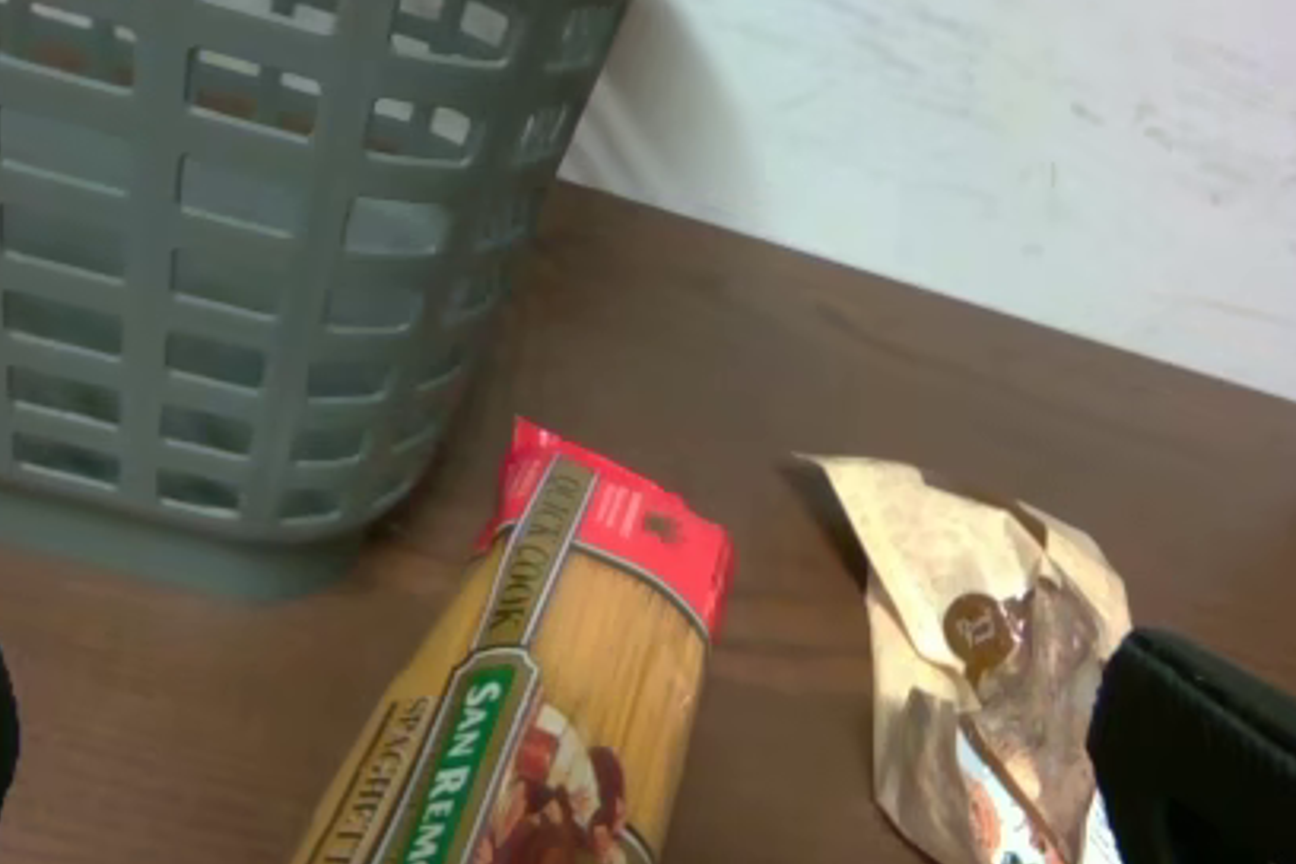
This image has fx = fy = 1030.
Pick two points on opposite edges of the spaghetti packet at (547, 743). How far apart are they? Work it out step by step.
True size ≈ 7.9 cm
Opposite edges: (400, 670), (670, 805)
Apparent size = √((670 - 400)² + (805 - 670)²) = 302 px
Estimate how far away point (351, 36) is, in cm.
17.8
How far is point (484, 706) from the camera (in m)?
0.246
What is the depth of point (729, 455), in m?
0.435
